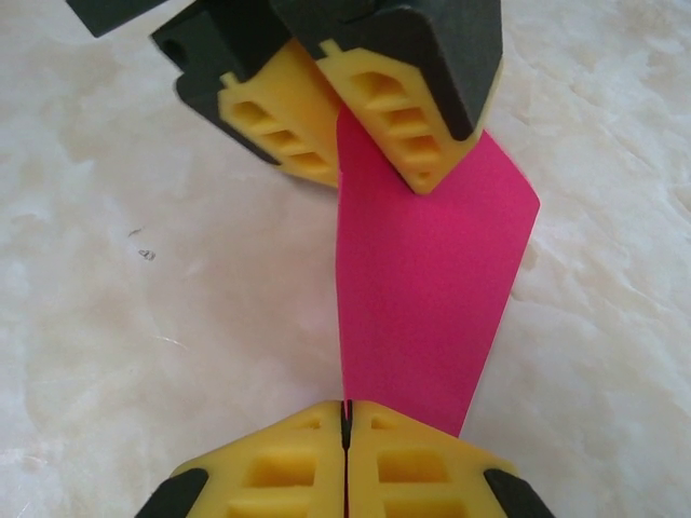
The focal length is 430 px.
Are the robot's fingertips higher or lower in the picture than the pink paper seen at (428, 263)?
lower
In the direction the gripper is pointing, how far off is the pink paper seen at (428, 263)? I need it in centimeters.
6.2 cm
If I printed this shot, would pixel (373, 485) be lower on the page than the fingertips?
yes
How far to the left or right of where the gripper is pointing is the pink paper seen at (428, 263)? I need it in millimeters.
28 mm right
